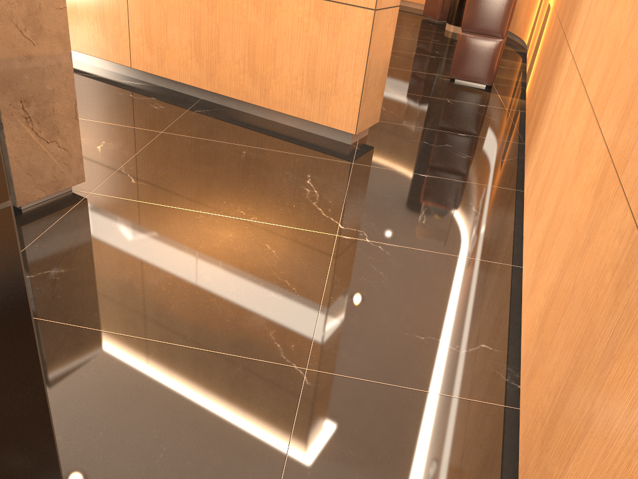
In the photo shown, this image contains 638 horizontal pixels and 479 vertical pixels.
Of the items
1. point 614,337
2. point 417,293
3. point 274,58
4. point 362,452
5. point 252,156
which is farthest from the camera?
point 274,58

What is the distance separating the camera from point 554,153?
2594 mm

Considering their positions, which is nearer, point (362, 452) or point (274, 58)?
point (362, 452)

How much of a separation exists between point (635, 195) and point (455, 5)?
338 inches

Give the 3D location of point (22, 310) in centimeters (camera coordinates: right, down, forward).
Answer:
(-56, 13, 105)

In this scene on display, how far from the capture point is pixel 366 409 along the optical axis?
187 cm

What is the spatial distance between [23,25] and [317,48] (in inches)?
76.4

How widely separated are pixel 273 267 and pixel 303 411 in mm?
848

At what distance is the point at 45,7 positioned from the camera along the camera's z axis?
7.92 ft

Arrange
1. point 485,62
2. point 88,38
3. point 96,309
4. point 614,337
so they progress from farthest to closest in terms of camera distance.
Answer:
point 485,62, point 88,38, point 96,309, point 614,337

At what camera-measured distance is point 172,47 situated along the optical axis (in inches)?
173

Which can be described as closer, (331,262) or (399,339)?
(399,339)

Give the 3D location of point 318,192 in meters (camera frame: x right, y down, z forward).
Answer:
(-0.01, -0.28, 3.28)

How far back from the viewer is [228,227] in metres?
2.80

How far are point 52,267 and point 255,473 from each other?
132cm

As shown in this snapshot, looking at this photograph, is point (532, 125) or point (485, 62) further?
point (485, 62)

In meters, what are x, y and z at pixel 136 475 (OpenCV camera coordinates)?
(-0.52, 0.67, 1.56)

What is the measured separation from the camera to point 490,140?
449cm

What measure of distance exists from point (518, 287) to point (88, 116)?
3064 mm

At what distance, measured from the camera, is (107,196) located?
2938 millimetres

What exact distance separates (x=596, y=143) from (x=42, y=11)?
2.29m

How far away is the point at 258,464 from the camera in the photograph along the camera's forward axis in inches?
64.5

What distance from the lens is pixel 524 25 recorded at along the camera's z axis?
8.52m
